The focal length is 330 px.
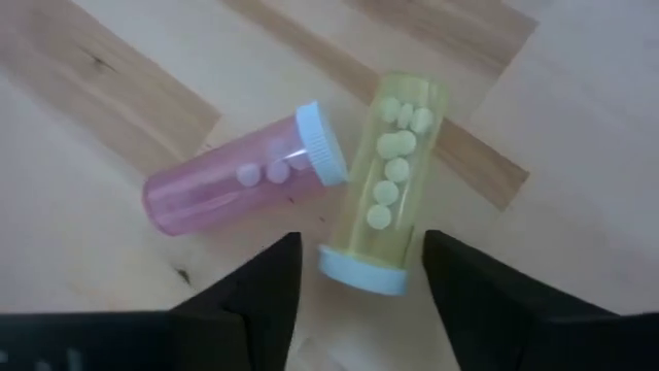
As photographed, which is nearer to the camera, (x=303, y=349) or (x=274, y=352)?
(x=274, y=352)

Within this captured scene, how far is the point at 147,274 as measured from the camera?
0.12m

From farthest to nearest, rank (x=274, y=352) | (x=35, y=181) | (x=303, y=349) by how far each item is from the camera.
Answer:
(x=35, y=181) > (x=303, y=349) > (x=274, y=352)

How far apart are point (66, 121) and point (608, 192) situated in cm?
18.9

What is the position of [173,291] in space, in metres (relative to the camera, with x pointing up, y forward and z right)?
(-0.036, 0.117, -0.056)

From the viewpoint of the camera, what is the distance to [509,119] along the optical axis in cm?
10.3

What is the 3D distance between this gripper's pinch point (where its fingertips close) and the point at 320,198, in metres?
0.02

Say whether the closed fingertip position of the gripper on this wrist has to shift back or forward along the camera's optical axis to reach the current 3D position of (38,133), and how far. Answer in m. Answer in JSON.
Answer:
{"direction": "forward", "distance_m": 0.020}

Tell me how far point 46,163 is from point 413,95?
0.460ft

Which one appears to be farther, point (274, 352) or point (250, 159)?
point (250, 159)

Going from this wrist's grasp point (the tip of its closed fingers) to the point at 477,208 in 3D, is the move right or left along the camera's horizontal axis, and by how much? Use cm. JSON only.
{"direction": "right", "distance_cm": 3.4}

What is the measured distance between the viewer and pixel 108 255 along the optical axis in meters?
0.12

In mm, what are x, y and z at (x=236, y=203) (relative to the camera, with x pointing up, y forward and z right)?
(-5, 111, -32)

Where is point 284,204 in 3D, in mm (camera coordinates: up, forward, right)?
(-5, 112, -16)

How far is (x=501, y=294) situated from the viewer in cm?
6.5

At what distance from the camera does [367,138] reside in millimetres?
106

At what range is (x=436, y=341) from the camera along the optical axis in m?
0.10

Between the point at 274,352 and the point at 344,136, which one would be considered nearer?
the point at 274,352

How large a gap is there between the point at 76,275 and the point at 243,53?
0.10 metres

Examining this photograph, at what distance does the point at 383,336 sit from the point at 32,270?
0.13m

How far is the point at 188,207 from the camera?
11.1 cm

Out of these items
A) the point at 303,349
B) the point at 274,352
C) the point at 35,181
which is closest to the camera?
the point at 274,352

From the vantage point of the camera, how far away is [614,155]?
0.10 meters

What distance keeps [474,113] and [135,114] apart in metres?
0.12

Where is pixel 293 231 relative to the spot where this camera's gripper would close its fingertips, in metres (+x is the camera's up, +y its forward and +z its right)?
(0.005, 0.002, -0.023)

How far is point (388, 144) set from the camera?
103mm

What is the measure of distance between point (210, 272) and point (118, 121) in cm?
6.7
